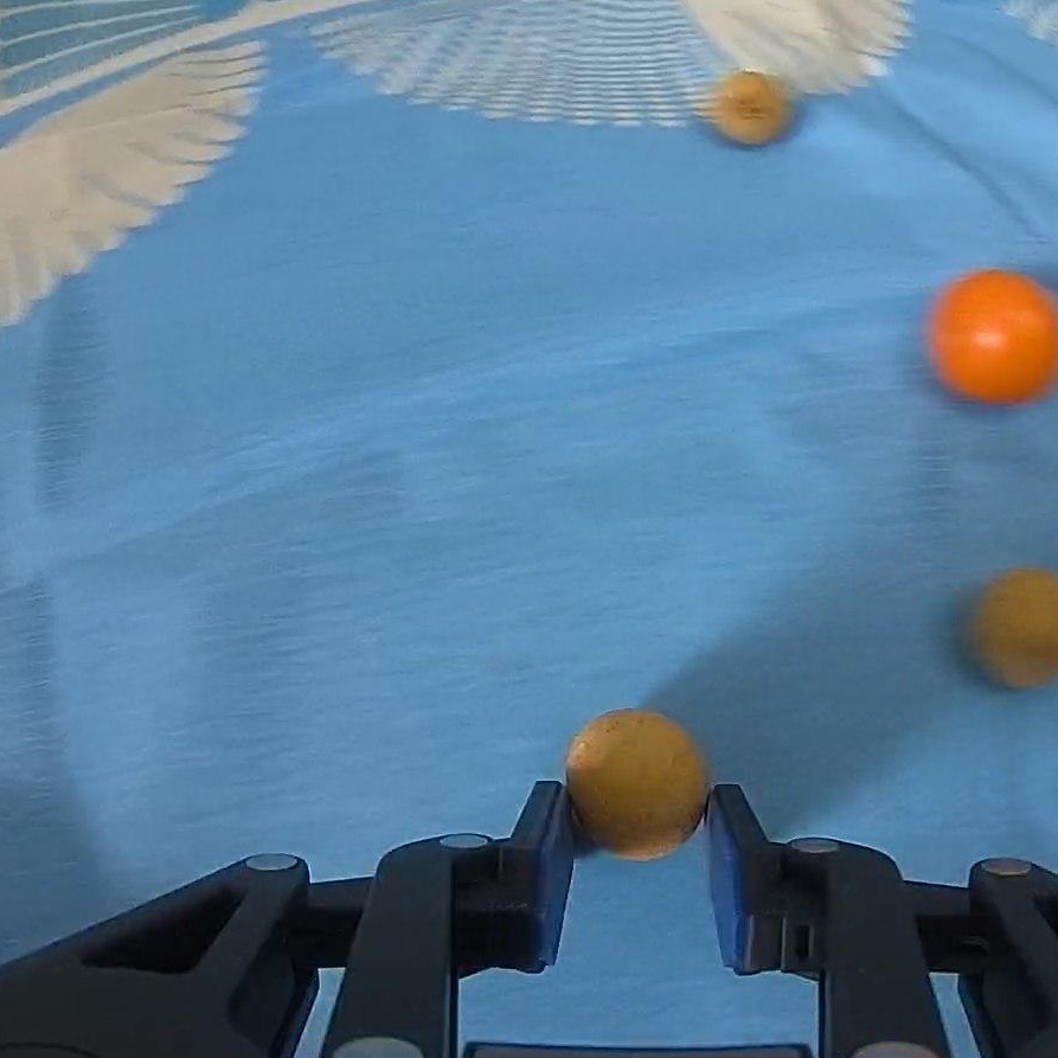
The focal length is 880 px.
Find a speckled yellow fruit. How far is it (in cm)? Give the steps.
Pixel: (637, 770)
Edges: (636, 710), (636, 859)
Apparent span = 859 − 710 = 149 px
Real span ≈ 2.4 cm
Distance = focal length × real span / apparent span = 880 × 2.4 / 149 = 14.2 cm
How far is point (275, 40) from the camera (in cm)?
30.2
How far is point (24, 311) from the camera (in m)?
0.23
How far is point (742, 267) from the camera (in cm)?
24.0
